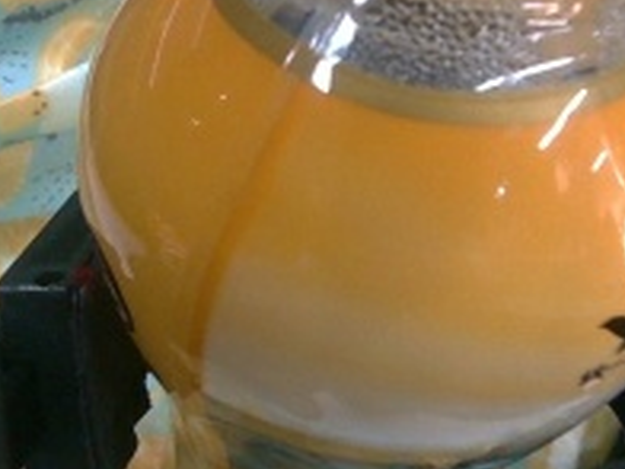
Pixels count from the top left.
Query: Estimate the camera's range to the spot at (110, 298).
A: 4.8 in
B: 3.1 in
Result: B
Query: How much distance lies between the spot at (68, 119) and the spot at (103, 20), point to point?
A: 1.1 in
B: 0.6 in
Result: A
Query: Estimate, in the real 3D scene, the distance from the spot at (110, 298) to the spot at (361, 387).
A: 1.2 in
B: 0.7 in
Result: A
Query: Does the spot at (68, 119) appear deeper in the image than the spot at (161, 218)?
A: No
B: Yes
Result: B
